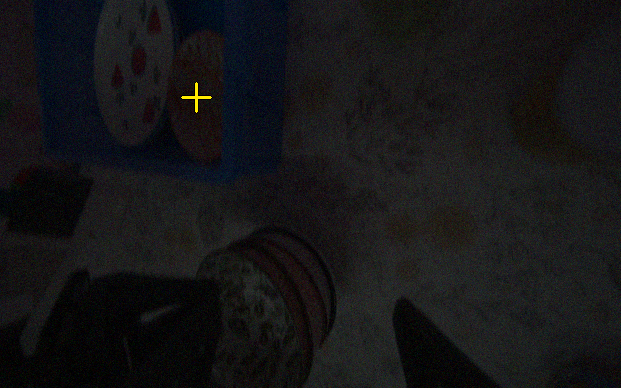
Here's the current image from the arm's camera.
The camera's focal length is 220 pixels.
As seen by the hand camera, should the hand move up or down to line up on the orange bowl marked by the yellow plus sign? up
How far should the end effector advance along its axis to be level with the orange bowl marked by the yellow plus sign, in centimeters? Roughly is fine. 22 cm
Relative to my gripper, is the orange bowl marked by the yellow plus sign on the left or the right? left
